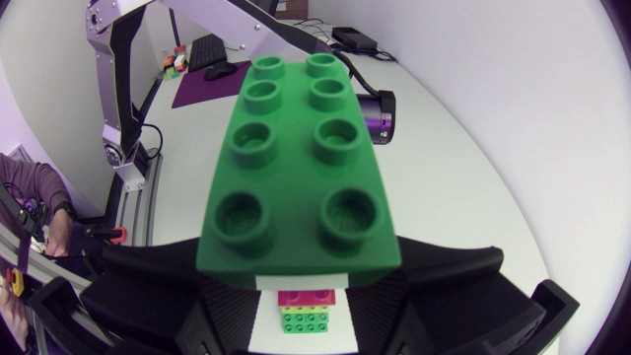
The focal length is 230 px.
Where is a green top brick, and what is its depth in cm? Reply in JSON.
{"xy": [297, 222], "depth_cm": 5.0}
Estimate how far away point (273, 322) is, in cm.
27.7
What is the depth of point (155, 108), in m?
0.604
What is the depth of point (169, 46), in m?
2.050
